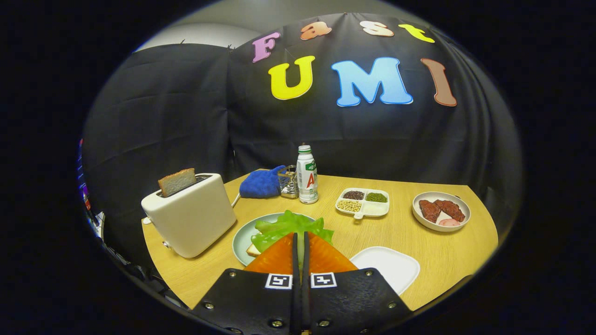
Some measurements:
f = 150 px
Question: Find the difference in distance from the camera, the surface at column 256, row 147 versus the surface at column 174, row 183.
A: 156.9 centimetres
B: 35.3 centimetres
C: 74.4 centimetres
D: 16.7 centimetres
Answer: C

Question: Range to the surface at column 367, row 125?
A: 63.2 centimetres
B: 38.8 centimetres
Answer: A

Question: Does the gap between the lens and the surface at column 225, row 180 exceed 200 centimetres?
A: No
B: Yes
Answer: A

